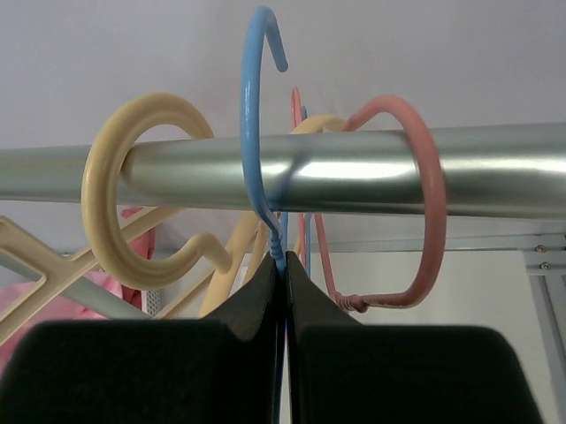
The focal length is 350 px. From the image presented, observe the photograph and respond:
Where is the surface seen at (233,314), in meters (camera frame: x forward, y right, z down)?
(0.082, -0.013, 0.024)

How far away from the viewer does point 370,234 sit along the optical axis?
622 millimetres

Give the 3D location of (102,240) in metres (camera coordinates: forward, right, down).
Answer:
(0.105, -0.056, 0.008)

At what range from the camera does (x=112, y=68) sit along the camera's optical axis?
1.299 ft

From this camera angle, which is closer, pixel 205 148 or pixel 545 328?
pixel 205 148

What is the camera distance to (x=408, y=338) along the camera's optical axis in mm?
33

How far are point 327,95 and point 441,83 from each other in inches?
4.67

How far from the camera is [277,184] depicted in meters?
0.107

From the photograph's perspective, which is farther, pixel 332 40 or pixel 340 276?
pixel 340 276

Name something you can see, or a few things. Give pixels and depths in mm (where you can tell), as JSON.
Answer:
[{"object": "blue wire hanger", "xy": [252, 132]}, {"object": "metal rail", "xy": [354, 172], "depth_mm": 97}, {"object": "pink wire hanger", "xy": [429, 203]}]

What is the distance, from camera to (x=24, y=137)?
52.6 centimetres

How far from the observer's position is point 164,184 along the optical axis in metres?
0.119

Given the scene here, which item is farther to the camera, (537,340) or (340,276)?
(340,276)

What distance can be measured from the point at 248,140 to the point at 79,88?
44.3cm

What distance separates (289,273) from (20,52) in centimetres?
46.4

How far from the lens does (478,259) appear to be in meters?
0.557

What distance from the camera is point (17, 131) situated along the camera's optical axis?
20.30 inches

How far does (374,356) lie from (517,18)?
369mm
